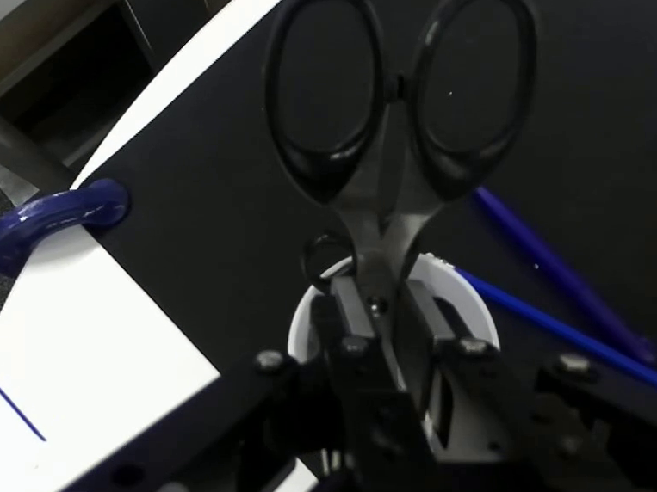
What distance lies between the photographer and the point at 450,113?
38.1 cm

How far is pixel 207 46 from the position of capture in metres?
0.388

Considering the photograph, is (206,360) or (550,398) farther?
(206,360)

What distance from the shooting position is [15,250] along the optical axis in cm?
34.9

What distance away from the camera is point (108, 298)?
0.353 m

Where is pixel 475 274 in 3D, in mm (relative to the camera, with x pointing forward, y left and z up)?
(360, -86, -17)

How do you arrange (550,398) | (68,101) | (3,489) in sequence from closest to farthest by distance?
(550,398) → (3,489) → (68,101)

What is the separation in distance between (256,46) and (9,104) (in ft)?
1.721

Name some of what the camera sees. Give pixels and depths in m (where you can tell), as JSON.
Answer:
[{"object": "dark blue pen", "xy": [554, 266], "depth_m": 0.353}, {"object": "mug", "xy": [465, 297]}, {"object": "blue pencil", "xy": [571, 337], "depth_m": 0.347}, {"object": "scissors", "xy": [360, 212], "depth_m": 0.161}]

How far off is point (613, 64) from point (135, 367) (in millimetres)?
351

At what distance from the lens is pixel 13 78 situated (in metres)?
0.687

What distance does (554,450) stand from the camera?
0.093 meters

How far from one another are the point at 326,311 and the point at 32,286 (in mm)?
276

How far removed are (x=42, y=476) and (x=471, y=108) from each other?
345mm

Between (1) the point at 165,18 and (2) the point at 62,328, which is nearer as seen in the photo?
(2) the point at 62,328

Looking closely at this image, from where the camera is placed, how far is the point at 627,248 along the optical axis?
1.199 feet

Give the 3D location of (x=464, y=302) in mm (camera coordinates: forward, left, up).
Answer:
(261, -57, -24)

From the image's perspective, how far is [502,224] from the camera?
14.23 inches
